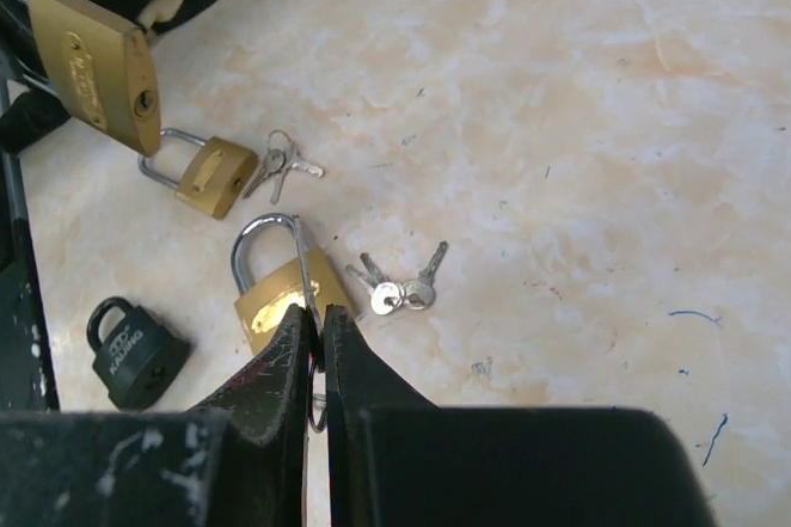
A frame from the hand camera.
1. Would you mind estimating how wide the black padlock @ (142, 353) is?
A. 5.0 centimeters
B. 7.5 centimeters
A
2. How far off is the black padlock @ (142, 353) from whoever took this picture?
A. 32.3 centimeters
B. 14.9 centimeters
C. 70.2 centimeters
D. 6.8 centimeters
A
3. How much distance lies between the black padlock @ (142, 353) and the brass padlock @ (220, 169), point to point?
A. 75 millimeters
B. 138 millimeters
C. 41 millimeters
B
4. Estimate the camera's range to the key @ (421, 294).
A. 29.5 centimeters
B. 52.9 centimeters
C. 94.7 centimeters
A
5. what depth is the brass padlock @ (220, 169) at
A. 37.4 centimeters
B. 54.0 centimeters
A
